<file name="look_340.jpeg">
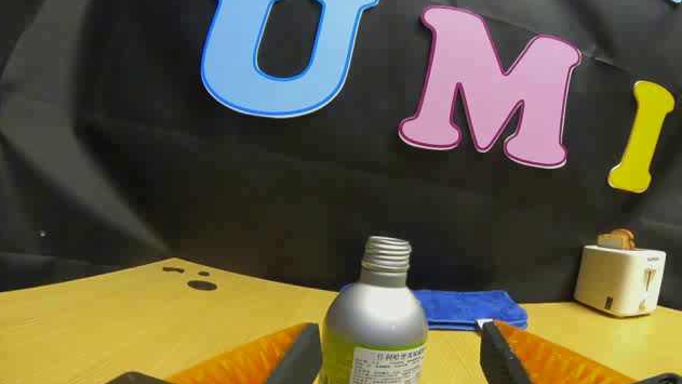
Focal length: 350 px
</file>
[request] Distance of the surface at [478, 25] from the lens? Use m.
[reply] Approx. 0.631 m
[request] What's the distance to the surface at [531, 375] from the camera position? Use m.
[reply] Approx. 0.091 m
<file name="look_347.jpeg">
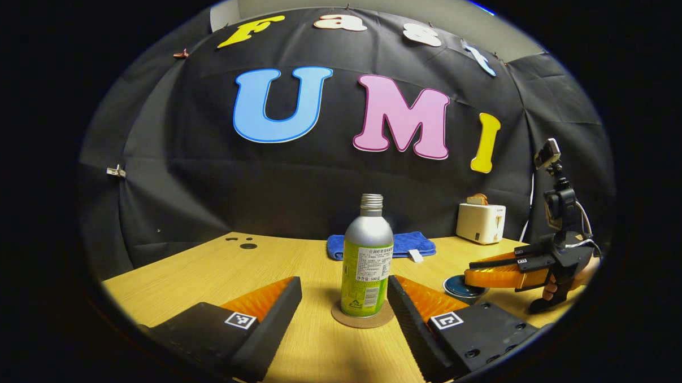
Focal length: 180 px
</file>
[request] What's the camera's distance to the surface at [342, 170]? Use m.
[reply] Approx. 0.577 m
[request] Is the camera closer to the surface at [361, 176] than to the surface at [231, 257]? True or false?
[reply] False
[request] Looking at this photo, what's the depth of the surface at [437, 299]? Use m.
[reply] Approx. 0.087 m
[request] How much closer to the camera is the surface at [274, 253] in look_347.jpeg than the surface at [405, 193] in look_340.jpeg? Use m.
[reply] 0.223 m
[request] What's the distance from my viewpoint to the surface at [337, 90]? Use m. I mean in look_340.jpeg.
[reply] Approx. 0.642 m
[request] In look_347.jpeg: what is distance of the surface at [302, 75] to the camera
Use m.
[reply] Approx. 0.527 m
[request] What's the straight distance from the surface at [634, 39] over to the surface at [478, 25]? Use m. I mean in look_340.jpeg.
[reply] Approx. 0.484 m
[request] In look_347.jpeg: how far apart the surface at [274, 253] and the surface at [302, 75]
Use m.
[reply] Approx. 0.686 m
